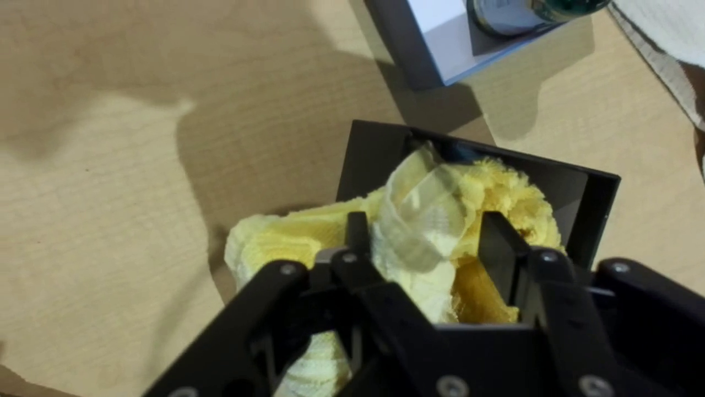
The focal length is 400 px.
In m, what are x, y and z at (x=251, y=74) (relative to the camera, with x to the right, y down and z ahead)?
(-0.067, -0.081, 0.260)

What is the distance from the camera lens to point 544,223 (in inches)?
8.20

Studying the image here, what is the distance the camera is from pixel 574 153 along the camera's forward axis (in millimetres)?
325

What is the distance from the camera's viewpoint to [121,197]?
0.850 feet

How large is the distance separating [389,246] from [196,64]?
17.9 centimetres

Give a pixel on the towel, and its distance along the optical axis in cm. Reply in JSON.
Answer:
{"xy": [270, 240], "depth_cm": 16.8}

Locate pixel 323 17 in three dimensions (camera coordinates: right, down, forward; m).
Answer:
(-0.021, -0.118, 0.262)

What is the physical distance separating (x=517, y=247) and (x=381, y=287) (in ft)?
0.194

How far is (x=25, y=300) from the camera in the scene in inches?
10.20

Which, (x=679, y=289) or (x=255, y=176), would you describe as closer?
(x=679, y=289)

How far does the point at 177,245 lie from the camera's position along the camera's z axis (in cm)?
27.2

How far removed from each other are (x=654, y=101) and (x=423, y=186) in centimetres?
27.5

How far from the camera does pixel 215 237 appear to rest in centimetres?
27.7

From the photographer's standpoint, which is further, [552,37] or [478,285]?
[552,37]

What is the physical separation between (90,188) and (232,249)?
0.461ft

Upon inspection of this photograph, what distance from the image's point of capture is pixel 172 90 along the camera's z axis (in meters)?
0.252

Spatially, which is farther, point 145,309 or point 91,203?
point 145,309

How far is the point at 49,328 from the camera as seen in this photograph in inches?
10.45
